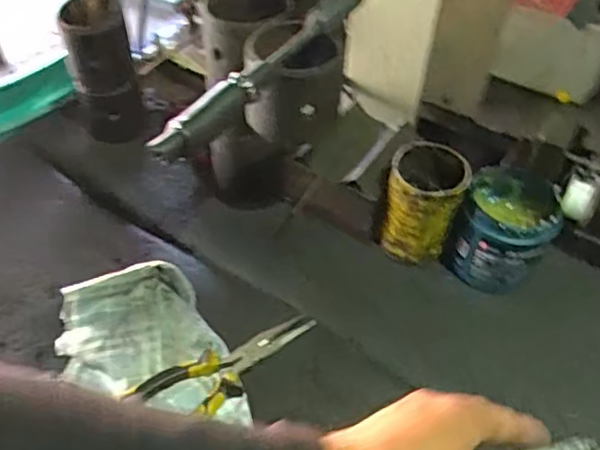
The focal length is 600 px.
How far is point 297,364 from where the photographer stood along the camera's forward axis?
1.978 ft

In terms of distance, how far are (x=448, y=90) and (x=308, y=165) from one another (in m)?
0.687

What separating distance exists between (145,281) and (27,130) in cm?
33.0

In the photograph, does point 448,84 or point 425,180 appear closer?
point 425,180

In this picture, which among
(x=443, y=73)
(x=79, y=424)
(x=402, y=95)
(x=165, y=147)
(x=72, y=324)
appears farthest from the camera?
(x=443, y=73)

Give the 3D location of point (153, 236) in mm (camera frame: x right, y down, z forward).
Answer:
(-171, 13, 693)

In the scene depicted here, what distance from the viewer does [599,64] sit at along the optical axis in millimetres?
2377

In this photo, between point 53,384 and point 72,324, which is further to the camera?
point 72,324

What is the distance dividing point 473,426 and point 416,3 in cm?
63.4

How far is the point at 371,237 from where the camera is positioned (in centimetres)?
68.4

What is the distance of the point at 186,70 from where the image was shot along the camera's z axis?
2.907ft

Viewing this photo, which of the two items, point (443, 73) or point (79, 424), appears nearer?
point (79, 424)

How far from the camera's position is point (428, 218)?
60.9cm

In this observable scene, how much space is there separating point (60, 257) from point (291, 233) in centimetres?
25.3

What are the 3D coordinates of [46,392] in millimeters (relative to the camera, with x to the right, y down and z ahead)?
(-135, 89, 313)

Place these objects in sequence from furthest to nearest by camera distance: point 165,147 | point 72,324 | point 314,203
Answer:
1. point 314,203
2. point 72,324
3. point 165,147

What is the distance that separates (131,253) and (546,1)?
8.281 ft

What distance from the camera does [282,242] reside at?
67.1 cm

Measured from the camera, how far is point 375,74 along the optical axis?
908mm

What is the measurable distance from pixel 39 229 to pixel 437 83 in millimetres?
809

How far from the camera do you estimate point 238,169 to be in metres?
0.694

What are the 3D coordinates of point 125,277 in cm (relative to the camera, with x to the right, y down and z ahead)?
(-17.6, 5.3, 59.5)

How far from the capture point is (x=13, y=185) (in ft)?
2.408
